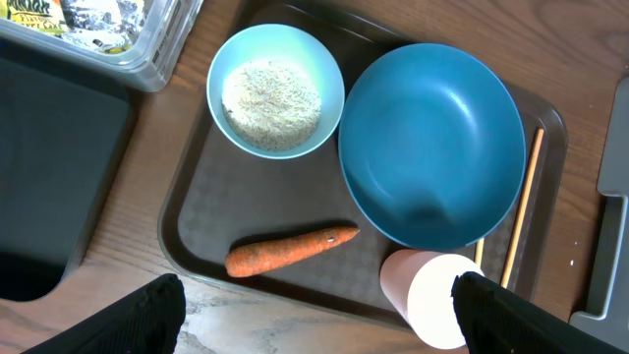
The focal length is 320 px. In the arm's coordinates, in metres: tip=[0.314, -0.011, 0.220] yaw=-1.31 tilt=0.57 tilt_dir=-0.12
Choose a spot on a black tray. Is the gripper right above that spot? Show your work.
Black tray: pixel (237, 203)
Going straight down, the gripper lands at: (262, 227)
Gap right in the image ≈ -0.025 m
Gap up in the image ≈ 0.024 m
Image right, in the arm's axes = (cos(yaw), sin(yaw)) = (cos(-1.31), sin(-1.31)) = (0.258, -0.966)
Image up, in the arm's axes = (-sin(yaw), cos(yaw)) = (0.966, 0.258)
Move = gap right × image right + gap up × image up = -0.025 × (0.258, -0.966) + 0.024 × (0.966, 0.258) = (0.017, 0.030) m
Target = tip + move = (0.314, -0.011) + (0.017, 0.030) = (0.331, 0.019) m
Length of the move = √(0.017² + 0.030²) = 0.034 m
Lined up (within 0.02 m)? 0.034 ≥ 0.02, so no
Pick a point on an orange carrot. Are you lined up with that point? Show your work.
Orange carrot: pixel (254, 259)
Going straight down, the gripper lands at: (262, 227)
Gap right in the image ≈ -0.009 m
Gap up in the image ≈ -0.026 m
Image right, in the arm's axes = (cos(yaw), sin(yaw)) = (cos(-1.31), sin(-1.31)) = (0.258, -0.966)
Image up, in the arm's axes = (-sin(yaw), cos(yaw)) = (0.966, 0.258)
Move = gap right × image right + gap up × image up = -0.009 × (0.258, -0.966) + (-0.026) × (0.966, 0.258) = (-0.027, 0.002) m
Target = tip + move = (0.314, -0.011) + (-0.027, 0.002) = (0.287, -0.009) m
Length of the move = √((-0.027)² + 0.002²) = 0.027 m
Lined up (within 0.02 m)? 0.027 ≥ 0.02, so no
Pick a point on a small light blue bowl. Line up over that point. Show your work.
Small light blue bowl: pixel (273, 42)
Going straight down, the gripper lands at: (262, 227)
Gap right in the image ≈ 0.004 m
Gap up in the image ≈ 0.172 m
Image right, in the arm's axes = (cos(yaw), sin(yaw)) = (cos(-1.31), sin(-1.31)) = (0.258, -0.966)
Image up, in the arm's axes = (-sin(yaw), cos(yaw)) = (0.966, 0.258)
Move = gap right × image right + gap up × image up = 0.004 × (0.258, -0.966) + 0.172 × (0.966, 0.258) = (0.167, 0.041) m
Target = tip + move = (0.314, -0.011) + (0.167, 0.041) = (0.481, 0.030) m
Length of the move = √(0.167² + 0.041²) = 0.172 m
Lined up before the move (within 0.02 m)? 0.172 ≥ 0.02, so no
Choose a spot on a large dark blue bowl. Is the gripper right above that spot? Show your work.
Large dark blue bowl: pixel (433, 143)
Going straight down, the gripper lands at: (262, 227)
Gap right in the image ≈ 0.186 m
Gap up in the image ≈ 0.092 m
Image right, in the arm's axes = (cos(yaw), sin(yaw)) = (cos(-1.31), sin(-1.31)) = (0.258, -0.966)
Image up, in the arm's axes = (-sin(yaw), cos(yaw)) = (0.966, 0.258)
Move = gap right × image right + gap up × image up = 0.186 × (0.258, -0.966) + 0.092 × (0.966, 0.258) = (0.137, -0.156) m
Target = tip + move = (0.314, -0.011) + (0.137, -0.156) = (0.451, -0.167) m
Length of the move = √(0.137² + (-0.156)²) = 0.208 m
Lined up (within 0.02 m)? 0.208 ≥ 0.02, so no
